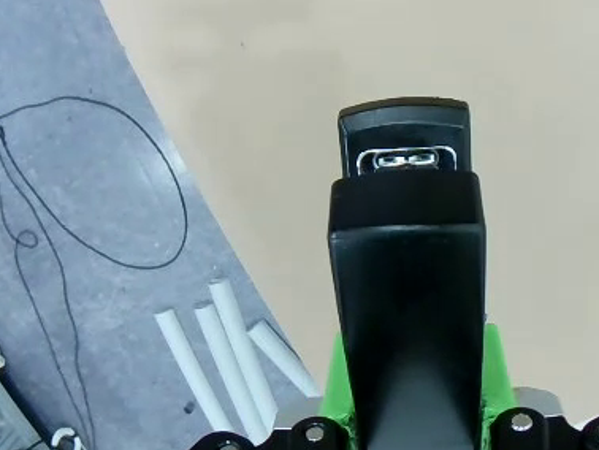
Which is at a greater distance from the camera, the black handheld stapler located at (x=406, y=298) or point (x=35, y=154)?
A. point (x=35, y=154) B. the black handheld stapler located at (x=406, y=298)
A. point (x=35, y=154)
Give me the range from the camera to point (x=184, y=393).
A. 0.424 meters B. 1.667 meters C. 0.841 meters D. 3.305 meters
B. 1.667 meters
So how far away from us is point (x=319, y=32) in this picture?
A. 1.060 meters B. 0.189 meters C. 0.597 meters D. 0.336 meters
D. 0.336 meters
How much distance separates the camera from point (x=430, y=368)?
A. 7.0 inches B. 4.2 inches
B. 4.2 inches
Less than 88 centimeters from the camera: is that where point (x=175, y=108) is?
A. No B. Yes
B. Yes
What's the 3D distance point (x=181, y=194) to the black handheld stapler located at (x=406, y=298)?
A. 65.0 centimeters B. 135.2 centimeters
B. 135.2 centimeters
